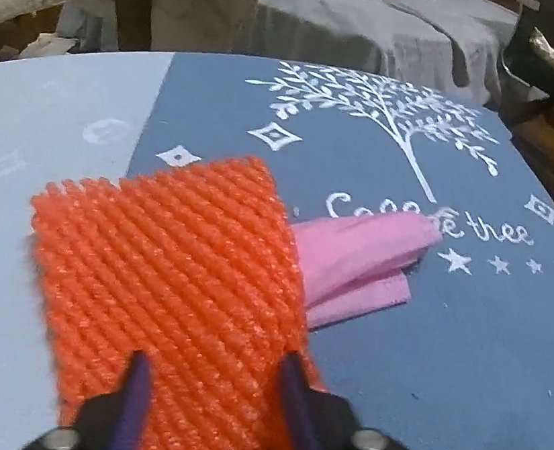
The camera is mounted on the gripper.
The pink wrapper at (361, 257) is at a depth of 6 inches.
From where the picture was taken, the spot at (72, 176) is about 8 inches away.
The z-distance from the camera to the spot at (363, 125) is 11 inches.
